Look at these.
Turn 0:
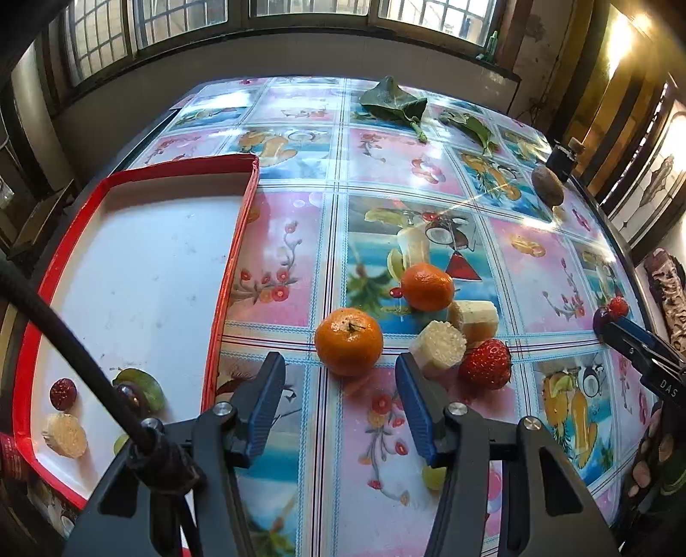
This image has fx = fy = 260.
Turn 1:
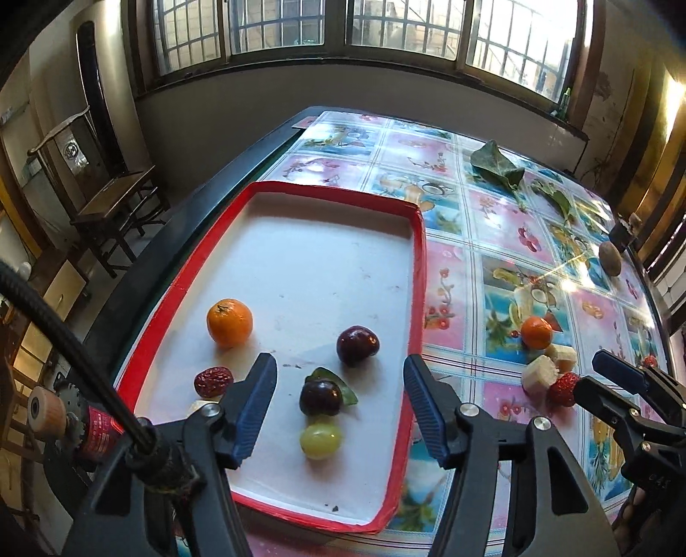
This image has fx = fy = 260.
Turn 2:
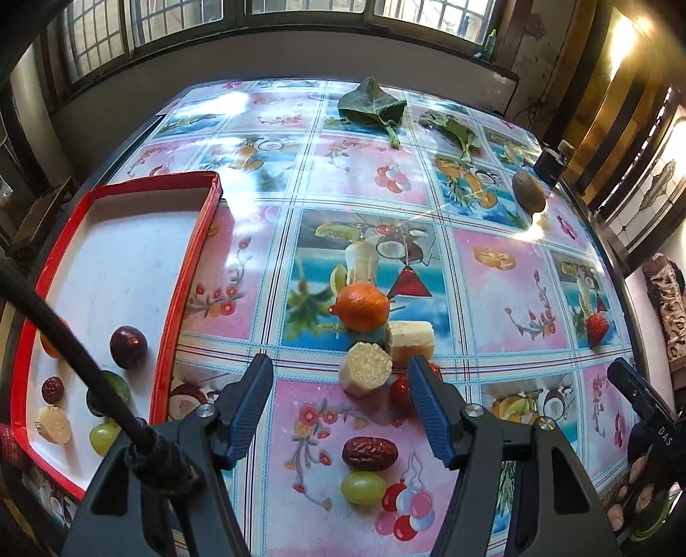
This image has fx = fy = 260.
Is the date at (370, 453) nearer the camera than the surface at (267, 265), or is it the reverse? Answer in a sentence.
Of the date at (370, 453) and the surface at (267, 265), nearest the camera position is the date at (370, 453).
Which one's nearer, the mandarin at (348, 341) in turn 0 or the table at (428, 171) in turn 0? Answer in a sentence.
The nearer to the camera, of the mandarin at (348, 341) in turn 0 and the table at (428, 171) in turn 0, is the mandarin.
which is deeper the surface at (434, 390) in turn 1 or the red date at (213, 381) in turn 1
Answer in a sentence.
Seen from the camera, of the surface at (434, 390) in turn 1 and the red date at (213, 381) in turn 1 the further one is the red date at (213, 381) in turn 1.
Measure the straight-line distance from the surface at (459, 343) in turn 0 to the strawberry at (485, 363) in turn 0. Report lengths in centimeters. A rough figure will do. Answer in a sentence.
Going straight from the surface at (459, 343) in turn 0 to the strawberry at (485, 363) in turn 0 covers 2 cm.
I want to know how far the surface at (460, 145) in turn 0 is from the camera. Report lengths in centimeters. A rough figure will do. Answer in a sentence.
The estimated depth of the surface at (460, 145) in turn 0 from the camera is 31 cm.
